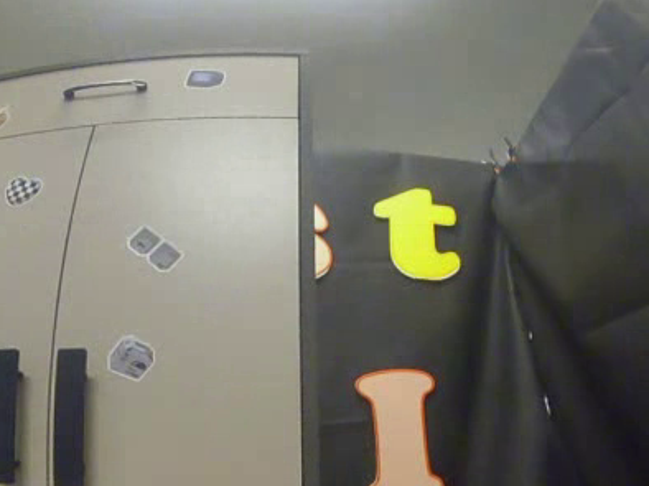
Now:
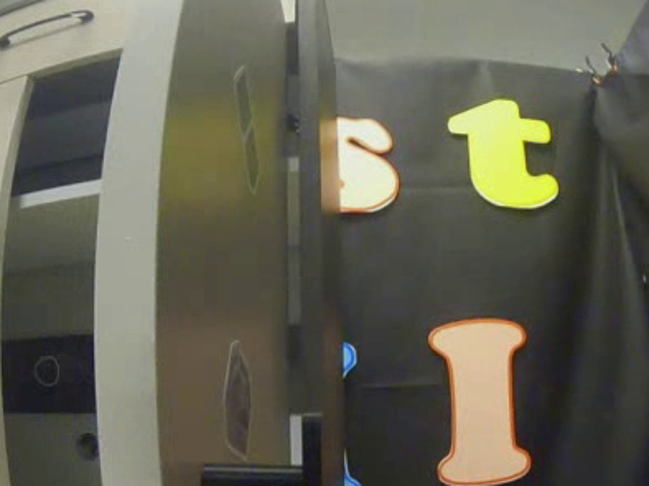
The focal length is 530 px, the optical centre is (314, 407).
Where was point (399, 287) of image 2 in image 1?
[331, 343]
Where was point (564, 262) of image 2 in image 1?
[465, 323]
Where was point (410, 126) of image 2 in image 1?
[342, 210]
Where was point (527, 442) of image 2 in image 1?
[440, 470]
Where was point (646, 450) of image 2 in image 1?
[542, 470]
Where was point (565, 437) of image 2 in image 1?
[471, 467]
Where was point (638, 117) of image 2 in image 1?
[527, 200]
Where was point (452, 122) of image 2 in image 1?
[376, 208]
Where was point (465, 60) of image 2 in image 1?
[390, 153]
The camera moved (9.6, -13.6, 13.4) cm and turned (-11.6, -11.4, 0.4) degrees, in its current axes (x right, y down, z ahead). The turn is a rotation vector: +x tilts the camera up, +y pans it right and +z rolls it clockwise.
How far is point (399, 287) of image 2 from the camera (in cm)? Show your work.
Match in image 1: (331, 343)
Lens distortion: too large to triangulate
Depth by eye ≈ 92.0 cm
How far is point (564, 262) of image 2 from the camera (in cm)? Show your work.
Match in image 1: (465, 323)
Lens distortion: too large to triangulate
Depth by eye ≈ 85.9 cm
